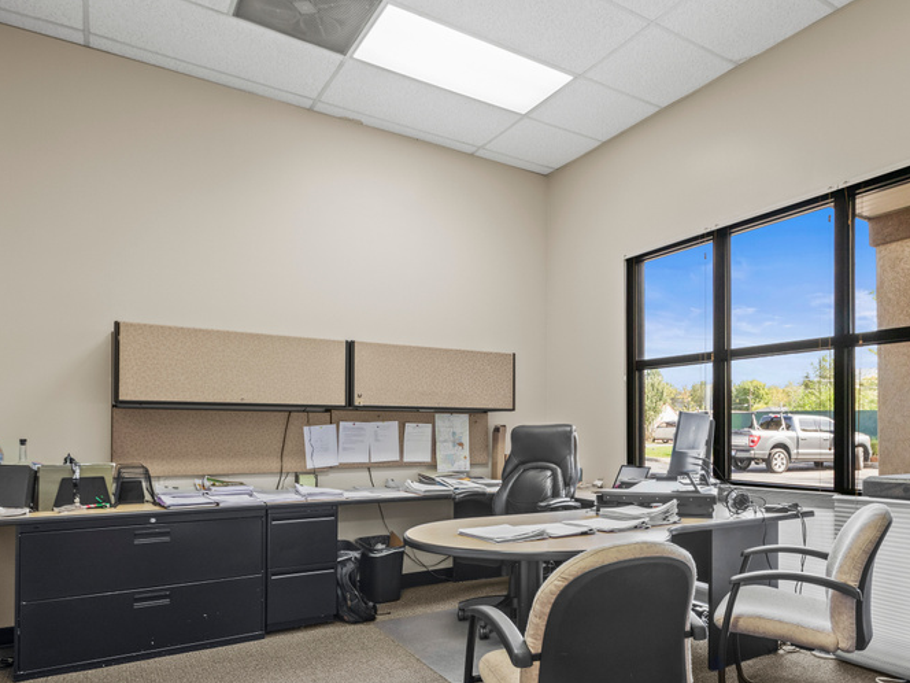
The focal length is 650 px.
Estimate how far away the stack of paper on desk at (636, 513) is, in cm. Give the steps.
Endpoints: (594, 527), (679, 517)
Physical size ≈ 36.5 cm
Size in the image = sqrt((679 - 594)^2 + (527 - 517)^2) = 86 px
Depth = focal length * physical size / size in the image = 650 * 36.5 / 86 = 275.9 cm
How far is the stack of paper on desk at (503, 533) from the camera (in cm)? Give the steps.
Endpoints: (461, 535), (546, 529)
Physical size ≈ 32.3 cm
Size in the image = sqrt((546 - 461)^2 + (535 - 529)^2) = 85 px
Depth = focal length * physical size / size in the image = 650 * 32.3 / 85 = 247.0 cm
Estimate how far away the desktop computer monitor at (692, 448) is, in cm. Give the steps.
Endpoints: (698, 411), (690, 476)
Physical size ≈ 34.7 cm
Size in the image = sqrt((698 - 690)^2 + (476 - 411)^2) = 65 px
Depth = focal length * physical size / size in the image = 650 * 34.7 / 65 = 347.0 cm
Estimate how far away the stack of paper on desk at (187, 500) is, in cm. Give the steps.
Endpoints: (157, 502), (217, 501)
Physical size ≈ 32.7 cm
Size in the image = sqrt((217 - 157)^2 + (502 - 501)^2) = 60 px
Depth = focal length * physical size / size in the image = 650 * 32.7 / 60 = 354.3 cm
